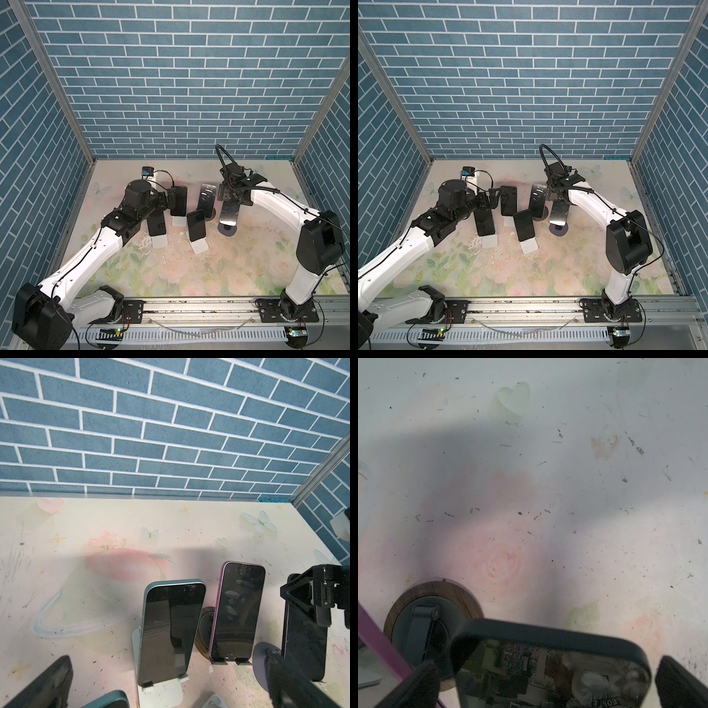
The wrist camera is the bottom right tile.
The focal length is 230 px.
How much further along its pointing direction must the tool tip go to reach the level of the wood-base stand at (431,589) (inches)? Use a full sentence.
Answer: The gripper's remaining advance to be level with the wood-base stand at (431,589) is 4.3 in.
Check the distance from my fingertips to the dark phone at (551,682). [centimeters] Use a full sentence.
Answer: The dark phone at (551,682) is located 1.9 cm from the end effector's fingertips.
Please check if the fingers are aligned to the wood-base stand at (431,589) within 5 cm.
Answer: No.
